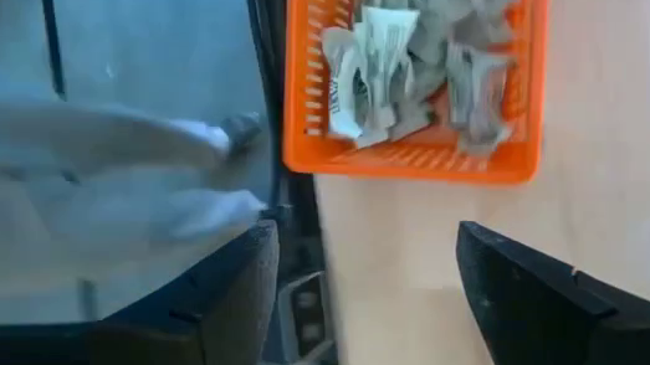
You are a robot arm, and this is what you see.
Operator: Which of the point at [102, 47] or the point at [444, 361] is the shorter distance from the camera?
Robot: the point at [444, 361]
